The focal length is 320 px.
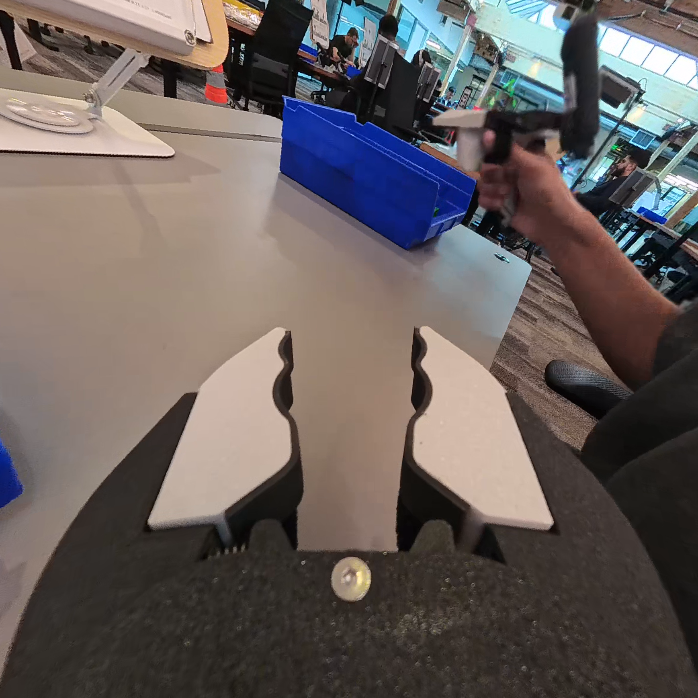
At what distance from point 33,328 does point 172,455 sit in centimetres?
19.3

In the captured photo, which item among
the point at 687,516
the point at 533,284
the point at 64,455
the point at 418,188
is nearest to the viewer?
the point at 64,455

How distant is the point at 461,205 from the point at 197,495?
660mm

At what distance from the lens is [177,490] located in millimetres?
66

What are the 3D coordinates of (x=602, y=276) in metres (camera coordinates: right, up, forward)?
(0.315, 0.089, 0.395)

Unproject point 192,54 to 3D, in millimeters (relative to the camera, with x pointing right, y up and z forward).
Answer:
(-177, 337, 380)

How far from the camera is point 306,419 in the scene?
8.39 inches

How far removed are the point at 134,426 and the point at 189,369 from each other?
0.156 ft

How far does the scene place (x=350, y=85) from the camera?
3.249 meters

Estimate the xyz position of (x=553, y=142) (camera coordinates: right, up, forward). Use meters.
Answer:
(1.215, 1.220, 1.905)

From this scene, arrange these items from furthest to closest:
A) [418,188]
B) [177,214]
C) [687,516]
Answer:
1. [418,188]
2. [177,214]
3. [687,516]

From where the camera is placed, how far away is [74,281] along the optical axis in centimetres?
23.1

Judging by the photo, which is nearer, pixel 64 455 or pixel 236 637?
pixel 236 637

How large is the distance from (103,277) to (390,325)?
241 millimetres

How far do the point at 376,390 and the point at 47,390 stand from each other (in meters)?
0.197

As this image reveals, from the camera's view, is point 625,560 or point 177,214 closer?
point 625,560

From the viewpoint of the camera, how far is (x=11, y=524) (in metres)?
0.130

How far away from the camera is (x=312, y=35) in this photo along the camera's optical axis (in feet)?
10.857

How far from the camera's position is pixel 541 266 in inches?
140.33

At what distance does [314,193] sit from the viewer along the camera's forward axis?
0.540m

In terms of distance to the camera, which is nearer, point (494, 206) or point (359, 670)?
point (359, 670)

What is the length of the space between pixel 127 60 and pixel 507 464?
54.7 cm

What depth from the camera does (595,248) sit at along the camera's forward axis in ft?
1.283
